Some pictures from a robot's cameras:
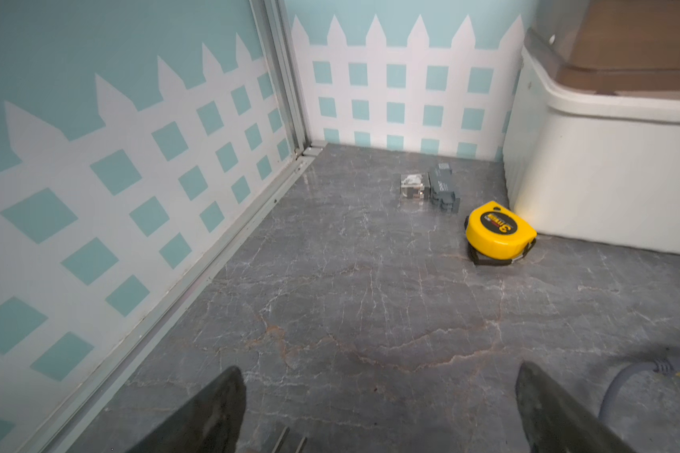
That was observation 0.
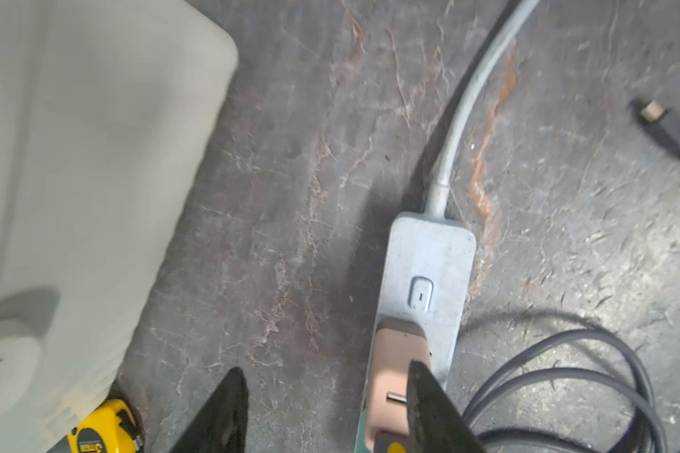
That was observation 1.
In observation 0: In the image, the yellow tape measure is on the right.
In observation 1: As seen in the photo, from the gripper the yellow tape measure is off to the left.
